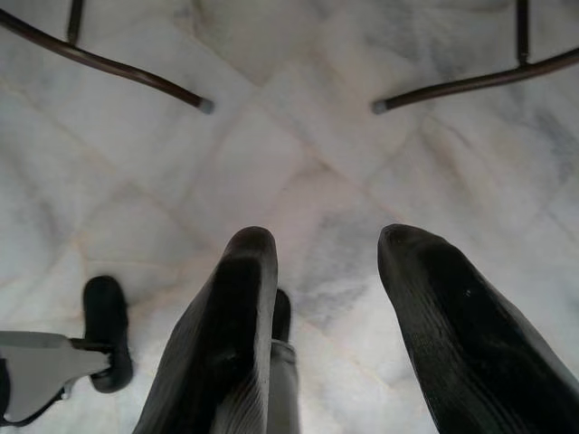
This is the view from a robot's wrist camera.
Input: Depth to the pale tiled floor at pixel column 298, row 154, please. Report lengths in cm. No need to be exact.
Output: 69 cm.
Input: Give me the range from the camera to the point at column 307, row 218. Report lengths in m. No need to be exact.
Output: 0.68 m.
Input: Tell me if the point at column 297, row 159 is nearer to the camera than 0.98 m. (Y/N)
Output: Y.
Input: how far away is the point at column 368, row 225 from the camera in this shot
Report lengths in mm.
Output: 682 mm.
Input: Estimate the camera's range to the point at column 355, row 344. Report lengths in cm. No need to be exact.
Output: 66 cm.
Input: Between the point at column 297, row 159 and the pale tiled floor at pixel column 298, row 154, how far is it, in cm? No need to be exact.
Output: 1 cm.
